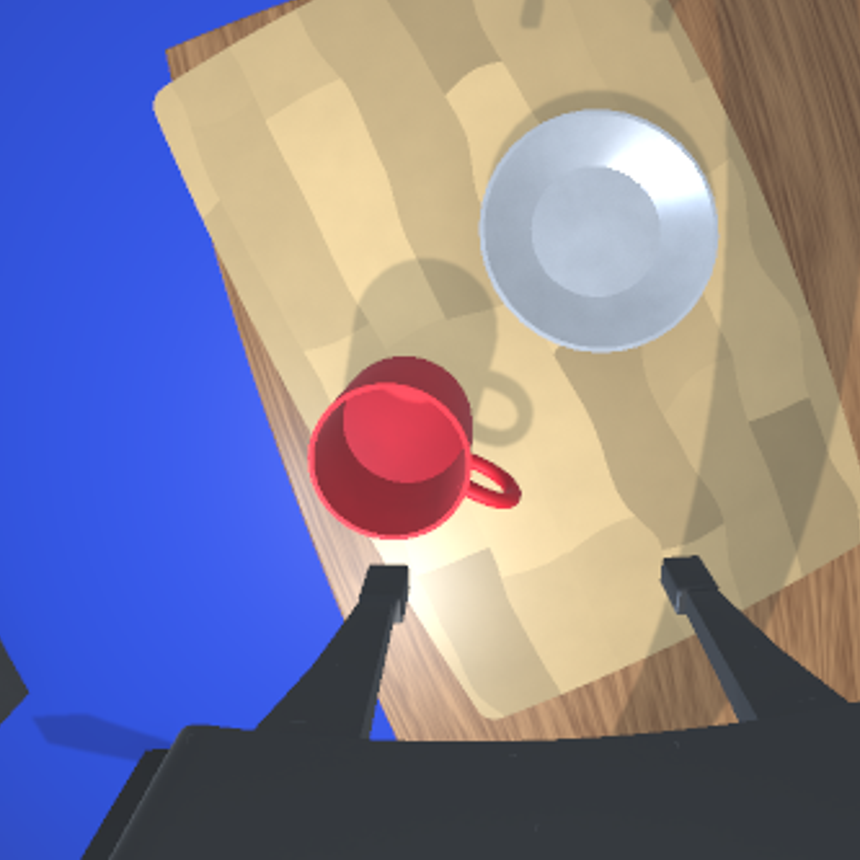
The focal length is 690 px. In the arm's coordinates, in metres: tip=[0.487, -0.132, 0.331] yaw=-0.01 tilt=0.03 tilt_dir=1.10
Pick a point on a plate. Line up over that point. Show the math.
Plate: at (597, 231)
Spot straight below the gripper: (497, 367)
Gap right in the image ≈ 0.065 m
Gap up in the image ≈ 0.089 m
Image right, in the arm's axes = (cos(yaw), sin(yaw)) = (cos(-0.01), sin(-0.01)) = (1.000, -0.010)
Image up, in the arm's axes = (-sin(yaw), cos(yaw)) = (0.010, 1.000)
Move = gap right · image right + gap up · image up = 0.065 · (1.000, -0.010) + 0.089 · (0.010, 1.000) = (0.066, 0.088) m
Goal = tip + move = (0.487, -0.132) + (0.066, 0.088) = (0.553, -0.044) m
Distance to move = √(0.066² + 0.088²) = 0.110 m
Lined up before moving (within 0.02 m)? 0.110 ≥ 0.02, so no
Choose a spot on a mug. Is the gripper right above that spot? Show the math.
Mug: at (401, 453)
Spot straight below the gripper: (497, 367)
Gap right in the image ≈ -0.064 m
Gap up in the image ≈ -0.057 m
Image right, in the arm's axes = (cos(yaw), sin(yaw)) = (cos(-0.01), sin(-0.01)) = (1.000, -0.010)
Image up, in the arm's axes = (-sin(yaw), cos(yaw)) = (0.010, 1.000)
Move = gap right · image right + gap up · image up = -0.064 · (1.000, -0.010) + (-0.057) · (0.010, 1.000) = (-0.065, -0.056) m
Goal = tip + move = (0.487, -0.132) + (-0.065, -0.056) = (0.422, -0.188) m
Distance to move = √((-0.065)² + (-0.056)²) = 0.086 m
Lined up (within 0.02 m)? 0.086 ≥ 0.02, so no
